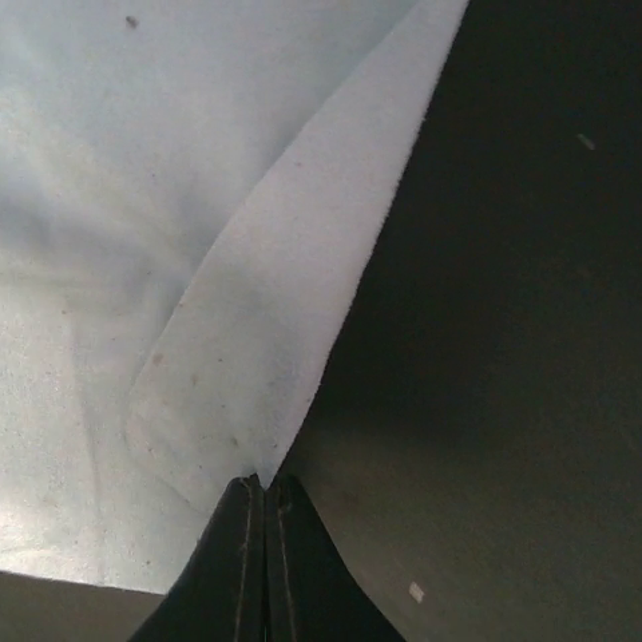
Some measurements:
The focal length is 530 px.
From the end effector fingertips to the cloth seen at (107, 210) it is 0.061 meters.
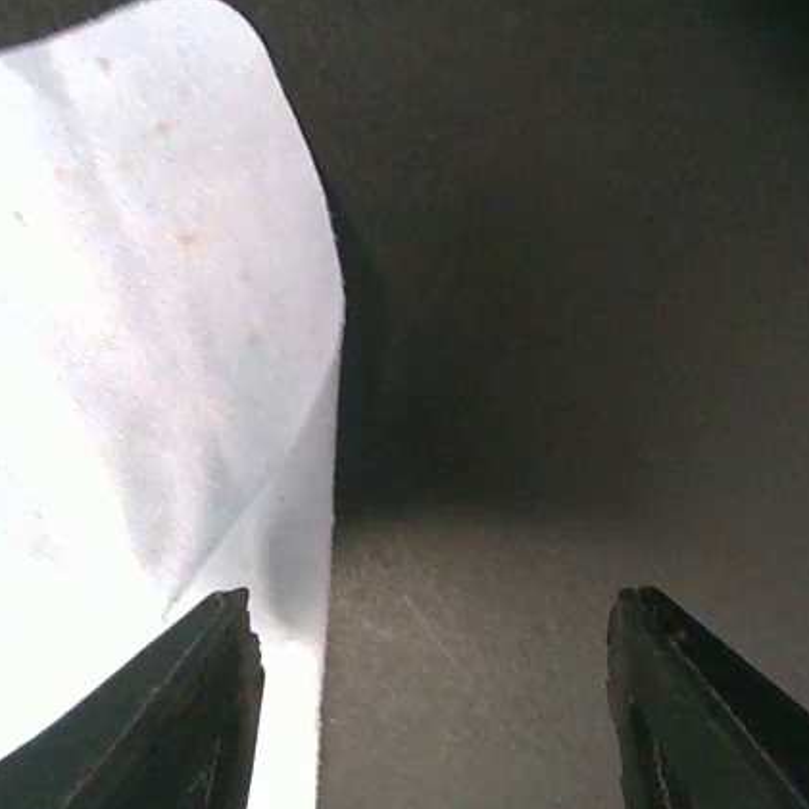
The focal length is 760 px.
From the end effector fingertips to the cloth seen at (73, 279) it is 0.067 meters.
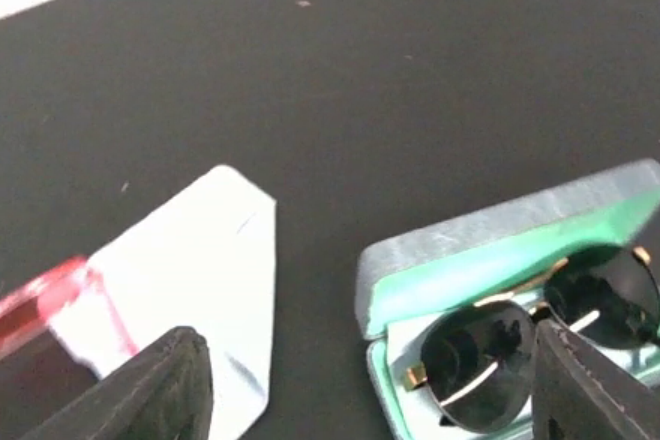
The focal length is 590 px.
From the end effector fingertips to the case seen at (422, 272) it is 0.156 meters.
